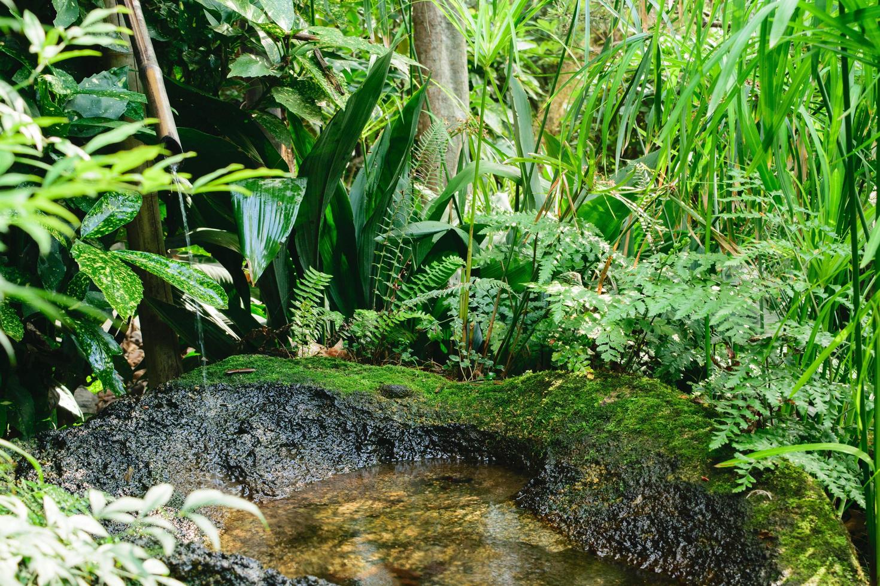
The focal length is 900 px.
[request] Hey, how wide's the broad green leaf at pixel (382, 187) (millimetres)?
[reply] about 90 mm
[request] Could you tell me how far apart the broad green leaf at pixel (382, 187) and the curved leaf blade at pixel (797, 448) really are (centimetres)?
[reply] about 105.7 cm
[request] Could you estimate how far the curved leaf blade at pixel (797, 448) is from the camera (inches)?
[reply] about 41.5 in
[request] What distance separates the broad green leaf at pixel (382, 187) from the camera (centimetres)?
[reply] about 186.8 cm
